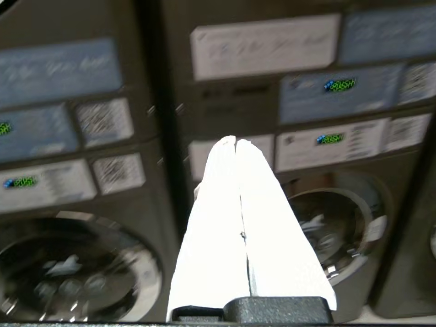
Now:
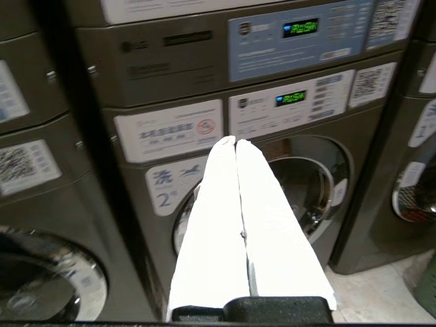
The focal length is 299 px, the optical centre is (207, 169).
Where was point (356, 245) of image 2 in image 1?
[396, 287]
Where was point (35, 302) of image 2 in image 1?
[105, 286]
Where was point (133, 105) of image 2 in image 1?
[205, 135]
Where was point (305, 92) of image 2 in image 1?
[342, 135]
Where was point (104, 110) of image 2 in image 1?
[183, 139]
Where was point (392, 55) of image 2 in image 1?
[424, 109]
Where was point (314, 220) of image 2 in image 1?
[350, 254]
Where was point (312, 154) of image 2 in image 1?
[349, 189]
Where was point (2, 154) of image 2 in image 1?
[110, 161]
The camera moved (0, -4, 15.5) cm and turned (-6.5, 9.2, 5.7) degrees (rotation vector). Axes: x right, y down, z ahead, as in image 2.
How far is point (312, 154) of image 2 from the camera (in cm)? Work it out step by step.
In image 1: (349, 189)
Lens distortion: small
Corrected for the turn = (349, 189) rotated by (6.5, -9.2, -5.7) degrees = (294, 144)
Parallax in x = 294 - 312 = -18 px
Pixels from centre = 294 - 207 = 87 px
Depth = (focal length * move right - pixels from centre * move ahead) / parallax = (299 * 0 - 87 * 15.5) / (-18) = (0 - 1348.5) / (-18) = -1348.5 / (-18) = 74.9 cm
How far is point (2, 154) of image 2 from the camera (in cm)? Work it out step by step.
In image 1: (110, 161)
Lens distortion: small
Corrected for the turn = (110, 161) rotated by (6.5, -9.2, -5.7) degrees = (50, 138)
Parallax in x = 50 - 2 = 48 px
Pixels from centre = 50 - 207 = -157 px
Depth = (focal length * move right - pixels from centre * move ahead) / parallax = (299 * 0 - (-157) * 15.5) / 48 = (0 - (-2433.5)) / 48 = 2433.5 / 48 = 50.7 cm
